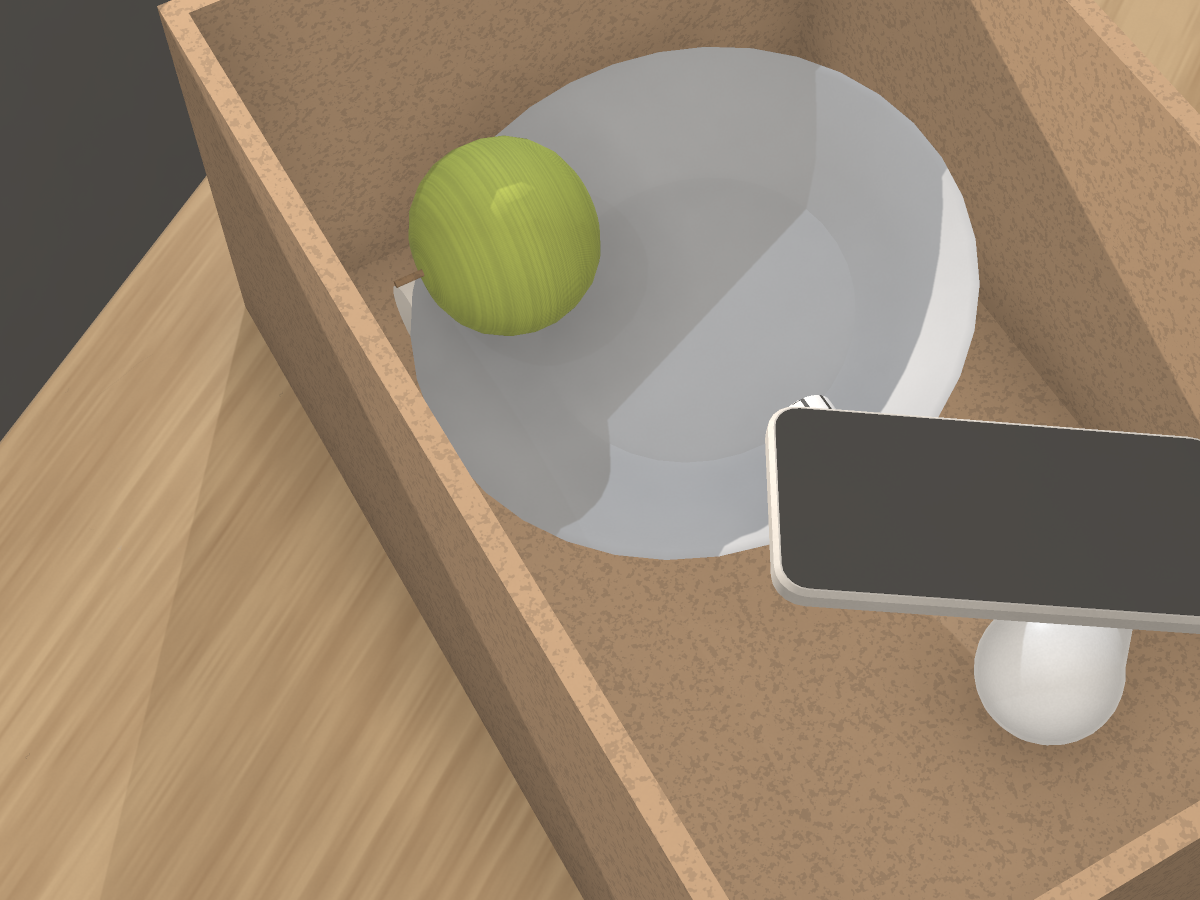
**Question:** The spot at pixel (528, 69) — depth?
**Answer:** 28.1 inches.

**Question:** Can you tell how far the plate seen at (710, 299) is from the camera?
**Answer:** 26.1 inches.

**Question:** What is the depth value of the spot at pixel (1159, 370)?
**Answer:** 25.7 inches.

